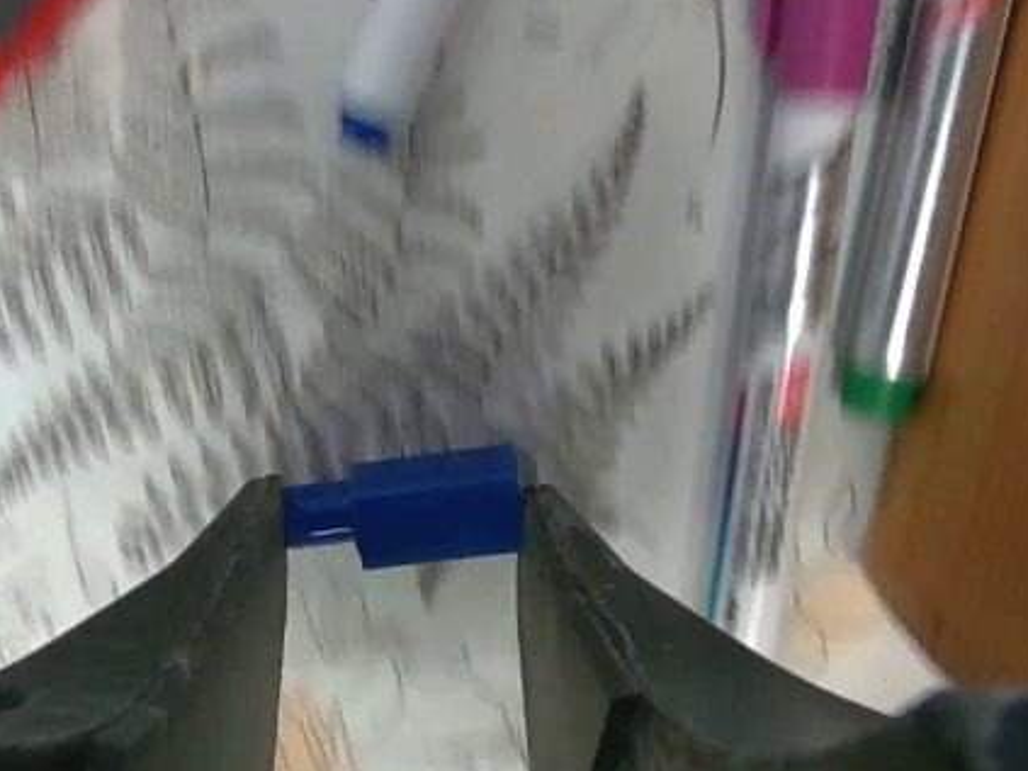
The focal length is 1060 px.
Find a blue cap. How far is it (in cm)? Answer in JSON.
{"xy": [426, 507], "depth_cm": 14.2}
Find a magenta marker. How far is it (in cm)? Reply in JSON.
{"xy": [812, 15], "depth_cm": 12.5}
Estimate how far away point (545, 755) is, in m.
0.11
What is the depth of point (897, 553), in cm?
14.0
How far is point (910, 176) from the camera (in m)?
0.13
